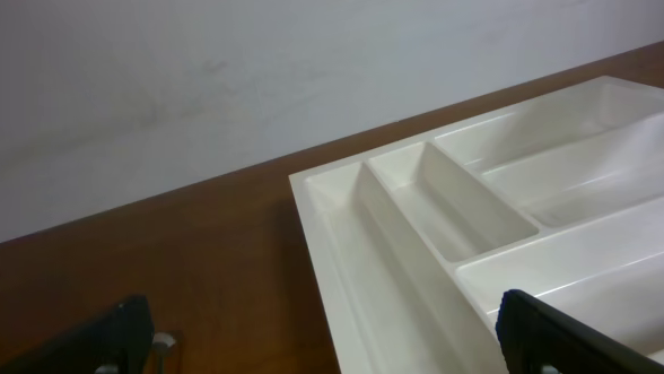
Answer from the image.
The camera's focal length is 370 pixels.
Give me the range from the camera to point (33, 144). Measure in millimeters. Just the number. 527
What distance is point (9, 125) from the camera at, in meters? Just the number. 0.509
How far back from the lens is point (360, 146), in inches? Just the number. 23.0
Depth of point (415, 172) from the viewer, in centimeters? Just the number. 45.2
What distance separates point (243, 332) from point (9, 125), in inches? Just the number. 18.7
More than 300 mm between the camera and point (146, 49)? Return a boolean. True
